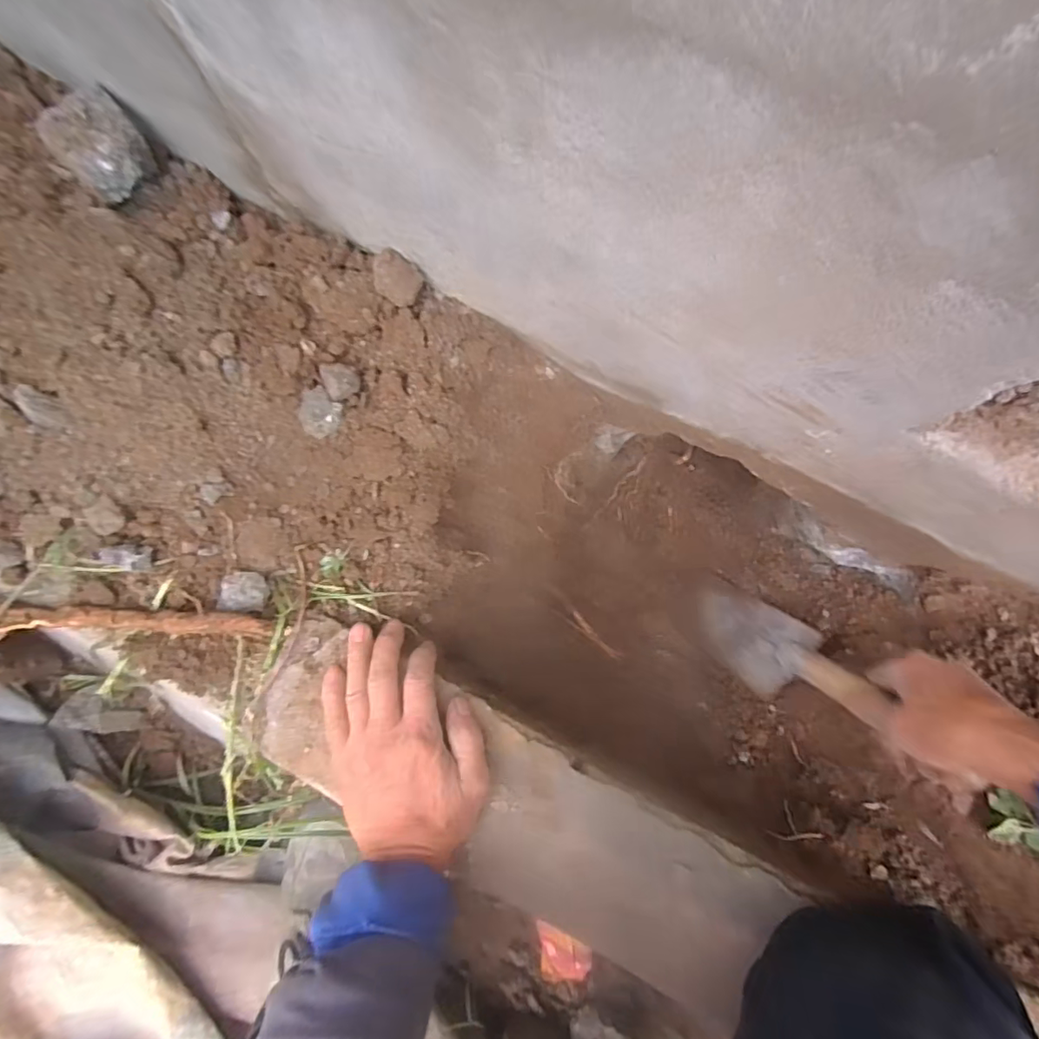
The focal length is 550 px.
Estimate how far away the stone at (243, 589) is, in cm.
43.2
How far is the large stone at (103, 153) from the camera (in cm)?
38.6
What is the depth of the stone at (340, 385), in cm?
42.1
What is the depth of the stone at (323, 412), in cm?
42.8
